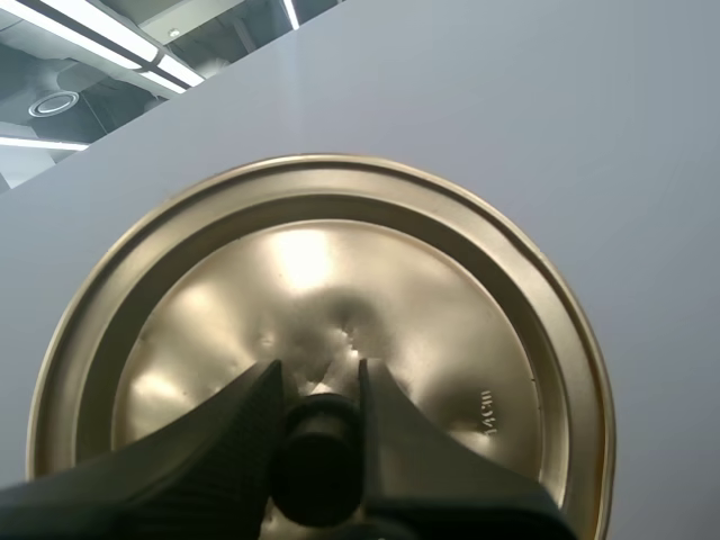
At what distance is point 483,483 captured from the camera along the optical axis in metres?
0.060

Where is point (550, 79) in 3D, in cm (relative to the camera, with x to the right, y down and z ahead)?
(10.9, -11.2, 25.8)

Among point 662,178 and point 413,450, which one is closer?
point 413,450

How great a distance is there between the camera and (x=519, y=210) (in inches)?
9.78

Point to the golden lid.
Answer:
(336, 305)

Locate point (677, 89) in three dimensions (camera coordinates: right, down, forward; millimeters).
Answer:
(183, -105, 255)

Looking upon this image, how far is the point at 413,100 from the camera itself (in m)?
0.258

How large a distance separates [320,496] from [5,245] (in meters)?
0.254

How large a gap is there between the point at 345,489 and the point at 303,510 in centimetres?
1.2

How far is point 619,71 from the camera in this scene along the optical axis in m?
0.258

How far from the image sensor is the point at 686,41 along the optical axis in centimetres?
25.9

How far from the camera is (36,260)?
0.248m

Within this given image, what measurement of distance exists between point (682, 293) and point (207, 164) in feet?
0.916

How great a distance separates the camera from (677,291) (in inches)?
9.55

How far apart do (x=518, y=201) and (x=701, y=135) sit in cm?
11.4

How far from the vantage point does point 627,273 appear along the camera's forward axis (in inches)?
9.60
